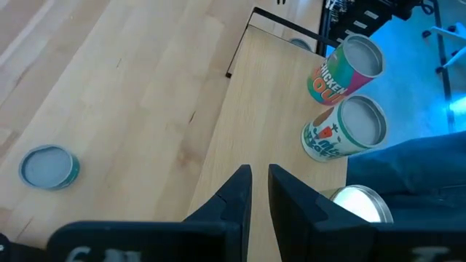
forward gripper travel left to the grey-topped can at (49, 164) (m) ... 0.206
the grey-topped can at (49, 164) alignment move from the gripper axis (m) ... 0.281 to the left / 0.103 down
